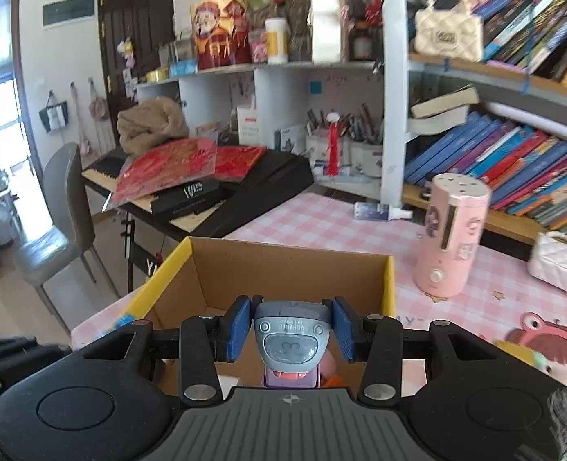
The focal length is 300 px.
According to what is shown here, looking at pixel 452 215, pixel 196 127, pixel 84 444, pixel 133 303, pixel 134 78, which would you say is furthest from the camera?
pixel 134 78

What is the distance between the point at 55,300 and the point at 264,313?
195.5 cm

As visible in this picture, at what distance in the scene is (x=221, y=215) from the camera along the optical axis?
23.48 inches

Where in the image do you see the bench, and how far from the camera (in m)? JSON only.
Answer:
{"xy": [341, 225], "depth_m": 0.579}

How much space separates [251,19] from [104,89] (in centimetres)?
184.8

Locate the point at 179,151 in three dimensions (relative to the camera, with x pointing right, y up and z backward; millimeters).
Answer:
(-314, 236, -861)

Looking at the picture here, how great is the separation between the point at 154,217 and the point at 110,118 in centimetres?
205.0

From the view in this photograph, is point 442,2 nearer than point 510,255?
Yes

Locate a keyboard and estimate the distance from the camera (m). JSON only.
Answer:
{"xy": [202, 217], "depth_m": 0.610}

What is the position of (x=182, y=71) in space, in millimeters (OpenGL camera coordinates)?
(-370, 579, -963)

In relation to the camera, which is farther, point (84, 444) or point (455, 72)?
point (455, 72)

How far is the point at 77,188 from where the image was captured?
1.114m

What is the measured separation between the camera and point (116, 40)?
1.596 m

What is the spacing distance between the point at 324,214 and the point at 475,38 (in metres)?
0.451

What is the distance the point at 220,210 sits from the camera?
61.2cm

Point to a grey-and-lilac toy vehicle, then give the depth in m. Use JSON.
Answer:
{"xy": [287, 337], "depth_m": 0.114}

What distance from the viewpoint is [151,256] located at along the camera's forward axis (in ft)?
3.814

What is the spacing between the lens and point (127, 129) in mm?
1009

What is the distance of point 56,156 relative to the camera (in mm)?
1182

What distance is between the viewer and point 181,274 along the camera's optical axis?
0.334 meters
